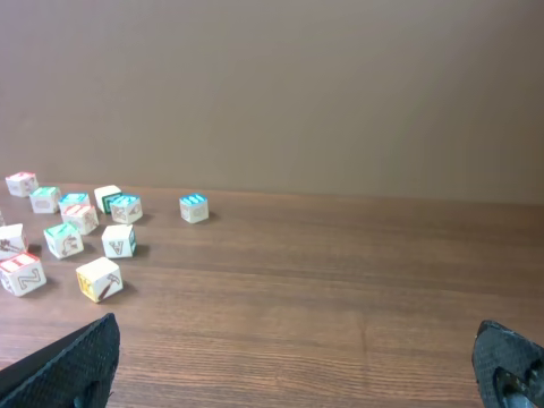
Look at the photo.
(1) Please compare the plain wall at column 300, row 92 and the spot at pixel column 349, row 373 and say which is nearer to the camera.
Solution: The spot at pixel column 349, row 373
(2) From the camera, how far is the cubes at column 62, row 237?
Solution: 45.2 centimetres
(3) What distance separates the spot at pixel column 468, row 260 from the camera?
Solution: 46.0 centimetres
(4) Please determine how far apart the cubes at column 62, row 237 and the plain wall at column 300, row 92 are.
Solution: 38.2 centimetres
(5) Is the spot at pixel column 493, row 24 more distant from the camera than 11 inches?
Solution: Yes
